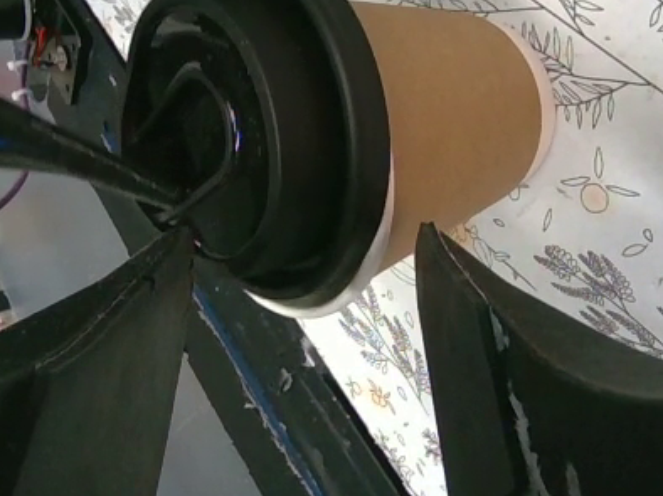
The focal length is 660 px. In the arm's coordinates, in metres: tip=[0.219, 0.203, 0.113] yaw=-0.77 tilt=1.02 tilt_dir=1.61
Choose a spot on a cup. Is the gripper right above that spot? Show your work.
Cup: pixel (322, 125)
Going straight down, the gripper lands at: (304, 243)
Gap right in the image ≈ 0.011 m
Gap up in the image ≈ 0.029 m
Image right, in the arm's axes = (cos(yaw), sin(yaw)) = (cos(-0.77), sin(-0.77)) = (0.718, -0.696)
Image up, in the arm's axes = (-sin(yaw), cos(yaw)) = (0.696, 0.718)
Move = gap right * image right + gap up * image up = 0.011 * (0.718, -0.696) + 0.029 * (0.696, 0.718) = (0.028, 0.013) m
Goal = tip + move = (0.219, 0.203) + (0.028, 0.013) = (0.247, 0.216) m
Length of the move = sqrt(0.028^2 + 0.013^2) = 0.031 m
Lined up (within 0.02 m)? 0.031 >= 0.02, so no
